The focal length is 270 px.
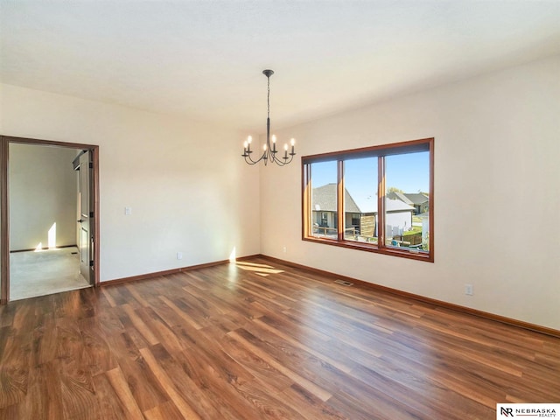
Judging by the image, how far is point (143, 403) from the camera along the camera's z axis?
1.85 m

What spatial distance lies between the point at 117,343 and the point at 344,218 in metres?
3.75

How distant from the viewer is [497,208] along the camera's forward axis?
3.11 m

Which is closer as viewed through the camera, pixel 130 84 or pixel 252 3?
pixel 252 3

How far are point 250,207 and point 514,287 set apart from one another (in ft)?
15.4

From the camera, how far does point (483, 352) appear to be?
2463 mm

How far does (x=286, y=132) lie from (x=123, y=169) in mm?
3149

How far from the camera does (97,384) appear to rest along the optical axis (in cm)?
204

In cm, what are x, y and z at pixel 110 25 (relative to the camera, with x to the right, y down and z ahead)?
(-148, -161, 232)

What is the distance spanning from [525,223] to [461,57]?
194 centimetres

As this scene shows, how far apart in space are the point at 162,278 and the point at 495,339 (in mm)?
4743

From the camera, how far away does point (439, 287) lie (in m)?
3.55

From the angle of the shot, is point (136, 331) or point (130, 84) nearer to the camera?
point (136, 331)

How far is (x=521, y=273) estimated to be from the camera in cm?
297

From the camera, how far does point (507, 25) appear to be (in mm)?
2293

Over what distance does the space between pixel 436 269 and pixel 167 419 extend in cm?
344

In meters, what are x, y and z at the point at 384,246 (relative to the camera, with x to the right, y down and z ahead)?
(1.67, 0.58, 4.23)

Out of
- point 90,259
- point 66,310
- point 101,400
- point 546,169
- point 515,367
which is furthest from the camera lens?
point 90,259

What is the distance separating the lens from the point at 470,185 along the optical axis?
10.8 feet

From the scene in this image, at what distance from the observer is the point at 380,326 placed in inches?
116

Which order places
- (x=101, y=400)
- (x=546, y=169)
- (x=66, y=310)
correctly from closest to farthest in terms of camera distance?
(x=101, y=400)
(x=546, y=169)
(x=66, y=310)

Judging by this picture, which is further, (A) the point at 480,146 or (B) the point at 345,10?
(A) the point at 480,146

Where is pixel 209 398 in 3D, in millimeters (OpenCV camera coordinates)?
(-505, 1352, 1903)
